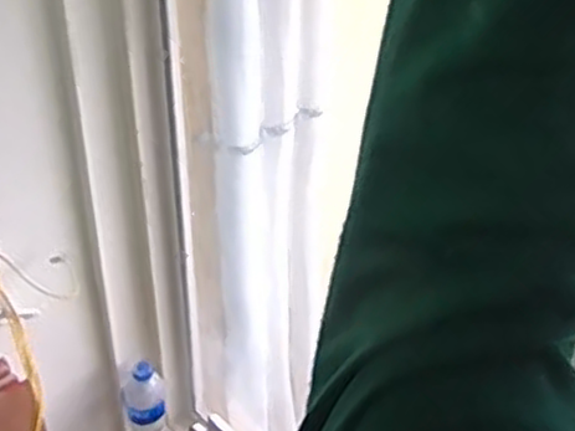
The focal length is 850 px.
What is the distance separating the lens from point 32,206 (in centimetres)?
111.4

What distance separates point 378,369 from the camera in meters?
0.28

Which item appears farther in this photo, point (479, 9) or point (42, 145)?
point (42, 145)

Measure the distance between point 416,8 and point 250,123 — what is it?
88.4cm

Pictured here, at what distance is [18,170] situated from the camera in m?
1.08

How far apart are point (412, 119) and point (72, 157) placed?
875 millimetres

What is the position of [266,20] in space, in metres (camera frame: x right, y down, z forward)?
(-0.027, -0.253, 1.095)

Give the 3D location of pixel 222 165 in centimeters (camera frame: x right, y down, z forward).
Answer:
(-8.9, -7.0, 119.8)

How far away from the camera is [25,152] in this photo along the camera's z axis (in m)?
1.07

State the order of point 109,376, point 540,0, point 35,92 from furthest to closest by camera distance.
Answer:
point 109,376 → point 35,92 → point 540,0

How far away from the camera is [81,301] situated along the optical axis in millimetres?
1201

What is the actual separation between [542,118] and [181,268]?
1.04 m

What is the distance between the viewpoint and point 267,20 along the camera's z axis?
1095 mm

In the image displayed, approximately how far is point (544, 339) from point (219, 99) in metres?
0.91

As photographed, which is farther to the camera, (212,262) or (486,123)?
(212,262)

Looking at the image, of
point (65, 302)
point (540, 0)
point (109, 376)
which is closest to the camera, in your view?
point (540, 0)

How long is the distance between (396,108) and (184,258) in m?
0.99

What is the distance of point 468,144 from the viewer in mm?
274

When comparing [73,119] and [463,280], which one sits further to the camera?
[73,119]

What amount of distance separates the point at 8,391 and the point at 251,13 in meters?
0.57

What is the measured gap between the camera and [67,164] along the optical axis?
110.8cm

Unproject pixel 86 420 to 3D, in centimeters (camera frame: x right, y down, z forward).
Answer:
(-30.7, 31.4, 135.5)

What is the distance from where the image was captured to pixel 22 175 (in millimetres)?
1088
